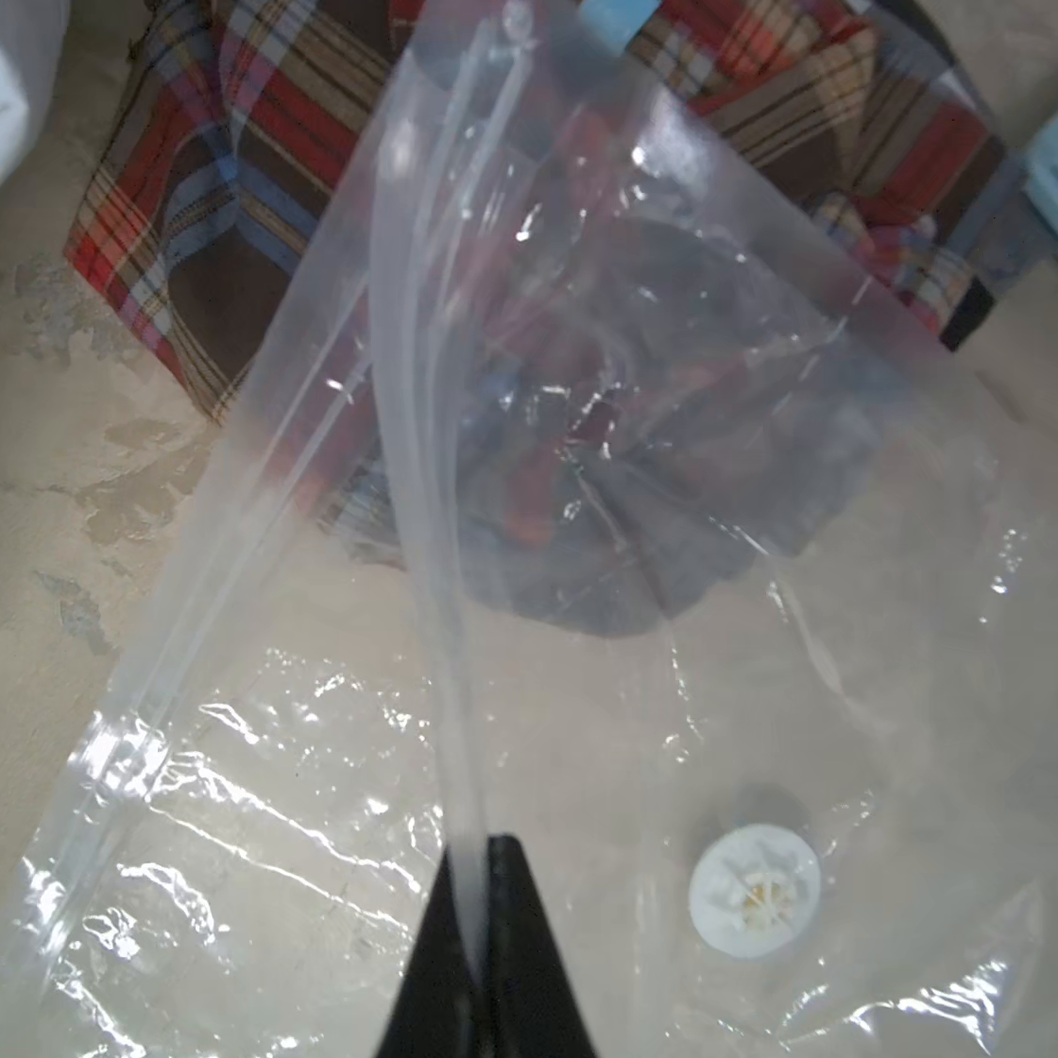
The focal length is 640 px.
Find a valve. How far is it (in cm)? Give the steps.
Pixel: (755, 891)
Opposite edges: (696, 931), (812, 850)
Size in the image = √((812 - 696)² + (931 - 850)²) = 141 px
Actual size ≈ 5.9 cm
Depth = focal length · actual size / size in the image = 640 · 5.9 / 141 = 26.8 cm
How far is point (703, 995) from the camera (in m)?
0.266
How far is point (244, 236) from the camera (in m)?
0.225
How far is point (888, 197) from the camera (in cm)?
22.7
